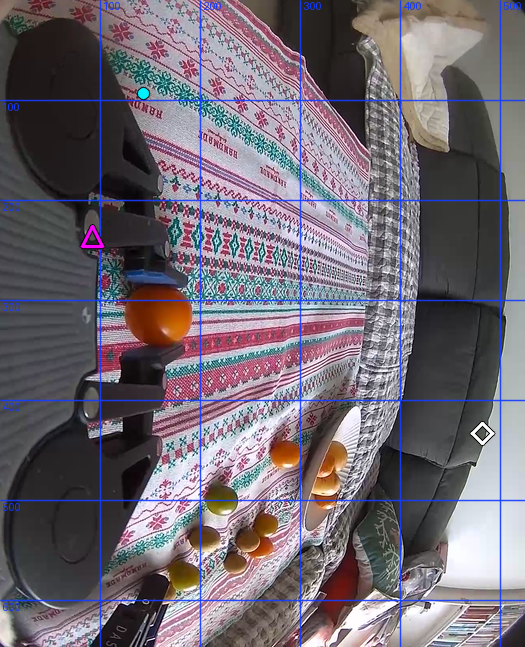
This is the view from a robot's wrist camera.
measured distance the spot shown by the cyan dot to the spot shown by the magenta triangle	0.131 m
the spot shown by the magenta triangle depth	0.062 m
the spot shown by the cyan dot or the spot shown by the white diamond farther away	the spot shown by the white diamond
